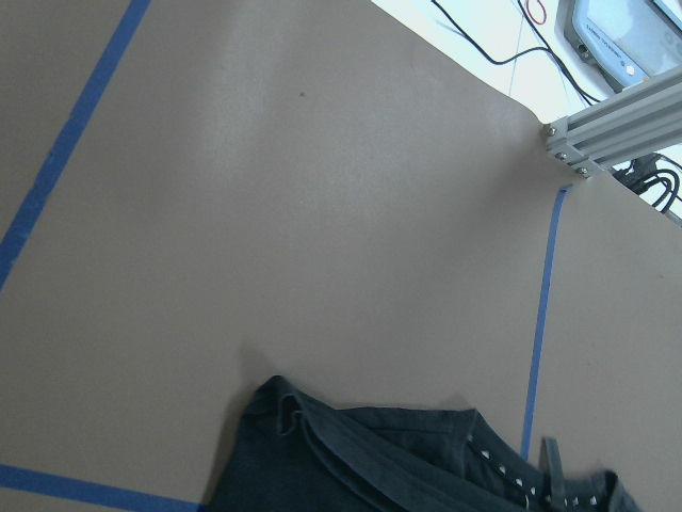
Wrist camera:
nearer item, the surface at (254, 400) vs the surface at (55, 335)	the surface at (55, 335)
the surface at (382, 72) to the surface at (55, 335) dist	31 cm
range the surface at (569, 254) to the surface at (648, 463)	22 cm
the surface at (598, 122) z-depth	45 cm
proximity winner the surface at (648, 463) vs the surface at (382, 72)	the surface at (382, 72)
